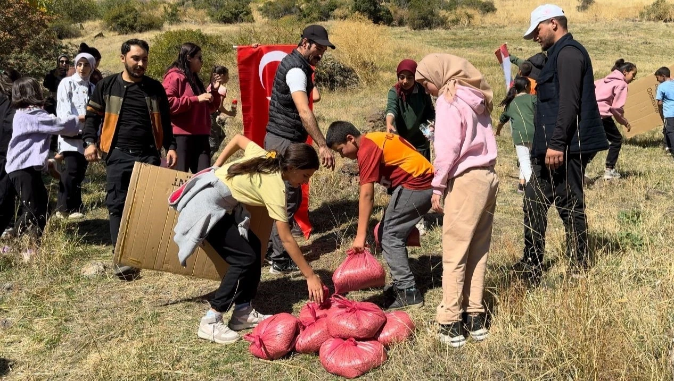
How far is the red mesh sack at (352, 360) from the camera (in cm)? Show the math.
Endpoints: (319, 357), (386, 357)
Real size ≈ 39.5 cm
Size in pixels = 386 − 319 = 67 px
Focal length ≈ 570 px
Distance from the camera = focal length × real size / size in pixels = 570 × 39.5 / 67 = 336.0 cm
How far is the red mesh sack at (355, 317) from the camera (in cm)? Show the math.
Endpoints: (325, 317), (386, 317)
Real size ≈ 36.4 cm
Size in pixels = 386 − 325 = 61 px
Distance from the camera = focal length × real size / size in pixels = 570 × 36.4 / 61 = 340.1 cm
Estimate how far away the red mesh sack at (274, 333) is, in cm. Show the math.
Endpoints: (243, 336), (297, 336)
Real size ≈ 32.9 cm
Size in pixels = 297 − 243 = 54 px
Distance from the camera = focal length × real size / size in pixels = 570 × 32.9 / 54 = 347.3 cm
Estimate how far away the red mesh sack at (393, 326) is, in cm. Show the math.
Endpoints: (380, 329), (414, 329)
Real size ≈ 21.3 cm
Size in pixels = 414 − 380 = 34 px
Distance from the camera = focal length × real size / size in pixels = 570 × 21.3 / 34 = 357.1 cm
